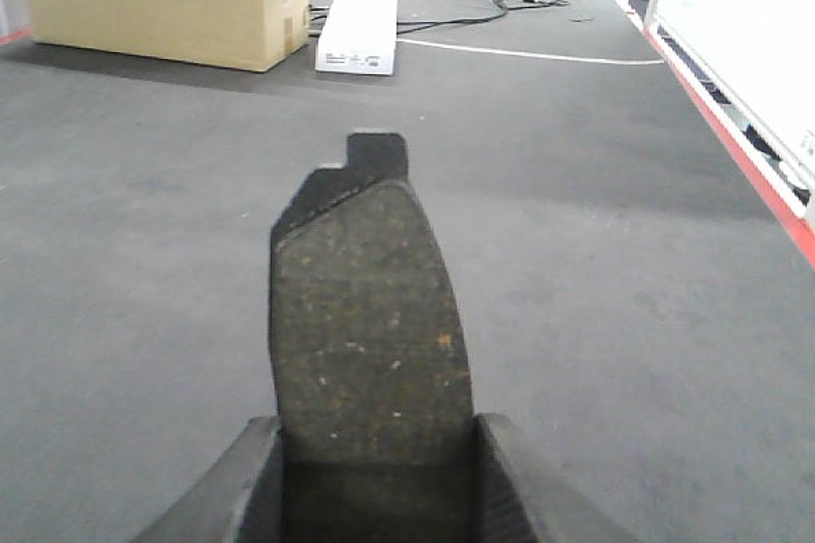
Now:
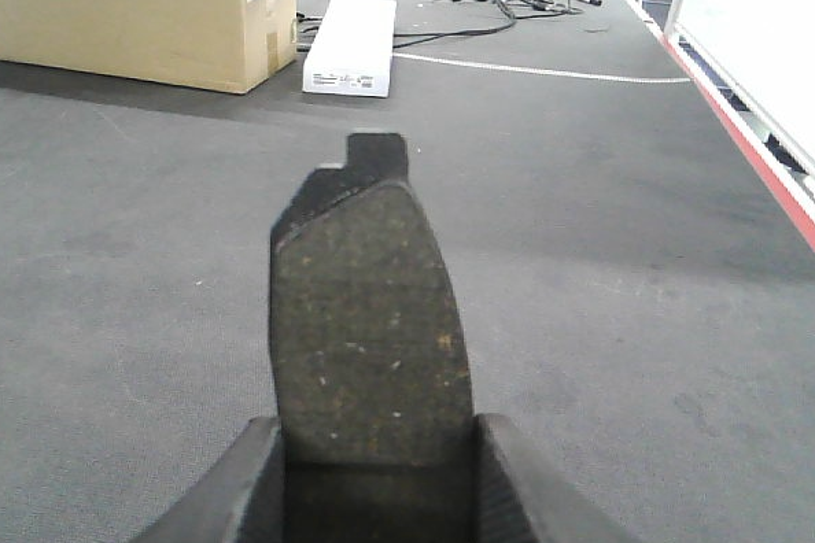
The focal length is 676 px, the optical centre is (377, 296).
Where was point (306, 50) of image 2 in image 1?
[317, 35]
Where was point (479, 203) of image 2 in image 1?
[475, 159]
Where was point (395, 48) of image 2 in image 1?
[398, 34]
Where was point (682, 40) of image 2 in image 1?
[661, 29]
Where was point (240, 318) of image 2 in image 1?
hidden
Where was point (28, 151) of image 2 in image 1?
[82, 117]
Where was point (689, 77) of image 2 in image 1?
[663, 59]
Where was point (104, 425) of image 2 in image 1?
[184, 308]
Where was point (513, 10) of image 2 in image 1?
[505, 2]
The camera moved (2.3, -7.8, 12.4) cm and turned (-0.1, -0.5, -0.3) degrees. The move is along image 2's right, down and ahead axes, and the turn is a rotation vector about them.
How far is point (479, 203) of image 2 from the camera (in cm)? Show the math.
In image 1: (475, 159)
Lens distortion: small
Without the rotation = (475, 159) rotated by (0.1, 0.5, 0.3) degrees = (482, 158)
Parallax in y = 158 − 203 = -45 px
Pixels from centre = 158 − 296 = -138 px
Depth = (focal length × move down − pixels from centre × move ahead) / parallax = (676 × (-7.8) − (-138) × 12.4) / (-45) = (-5272.8 − (-1711.2)) / (-45) = -3561.6 / (-45) = 79.1 cm
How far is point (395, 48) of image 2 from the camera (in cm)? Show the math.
In image 1: (398, 34)
Lens distortion: small
Without the rotation = (398, 34) rotated by (0.1, 0.5, 0.3) degrees = (405, 33)
Parallax in y = 33 − 48 = -15 px
Pixels from centre = 33 − 296 = -263 px
Depth = (focal length × move down − pixels from centre × move ahead) / parallax = (676 × (-7.8) − (-263) × 12.4) / (-15) = (-5272.8 − (-3261.2)) / (-15) = -2011.6 / (-15) = 134.1 cm
